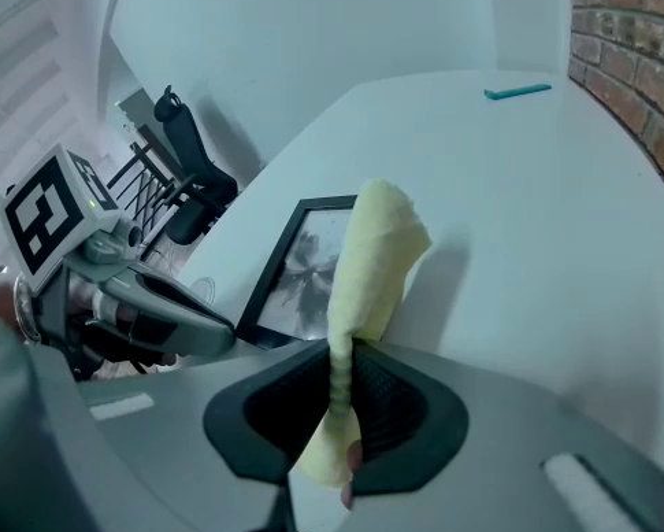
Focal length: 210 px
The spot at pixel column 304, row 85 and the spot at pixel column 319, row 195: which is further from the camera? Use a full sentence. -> Ranking the spot at pixel column 304, row 85 and the spot at pixel column 319, row 195 by depth, the farther comes out as the spot at pixel column 304, row 85.
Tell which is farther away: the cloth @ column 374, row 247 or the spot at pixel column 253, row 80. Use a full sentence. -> Between the cloth @ column 374, row 247 and the spot at pixel column 253, row 80, the one lying at greater depth is the spot at pixel column 253, row 80.
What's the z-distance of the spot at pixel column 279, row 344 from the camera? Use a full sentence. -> Judging by eye, the spot at pixel column 279, row 344 is 15 cm from the camera.
